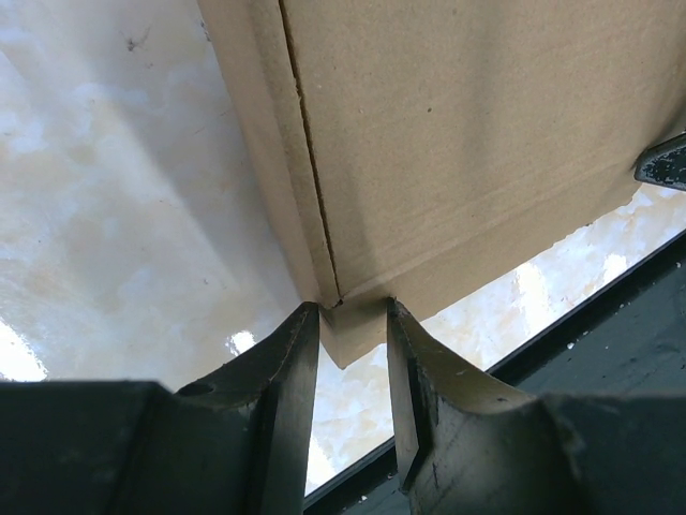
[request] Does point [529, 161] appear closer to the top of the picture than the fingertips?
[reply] yes
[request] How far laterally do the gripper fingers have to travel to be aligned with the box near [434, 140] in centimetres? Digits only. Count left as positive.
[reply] -2.2
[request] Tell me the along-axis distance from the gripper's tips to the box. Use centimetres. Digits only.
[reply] 1.7
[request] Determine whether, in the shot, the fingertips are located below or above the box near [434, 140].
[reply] below
